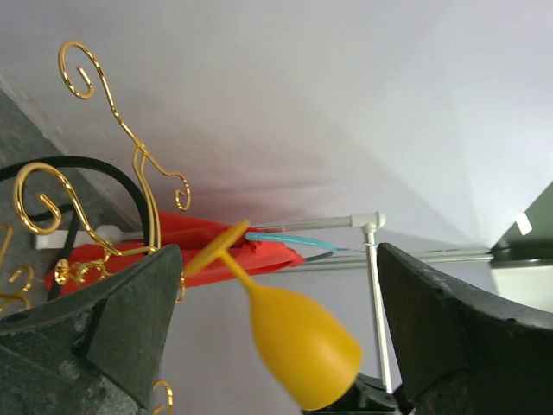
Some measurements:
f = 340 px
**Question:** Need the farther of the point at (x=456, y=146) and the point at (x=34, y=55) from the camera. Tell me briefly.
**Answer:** The point at (x=456, y=146), it's more distant.

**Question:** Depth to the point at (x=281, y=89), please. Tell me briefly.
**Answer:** Somewhere near 0.501 m.

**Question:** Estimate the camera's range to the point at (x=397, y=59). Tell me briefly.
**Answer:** The camera is 0.465 m from the point at (x=397, y=59).

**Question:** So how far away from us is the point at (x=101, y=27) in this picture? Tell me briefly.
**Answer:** Close to 0.422 m.

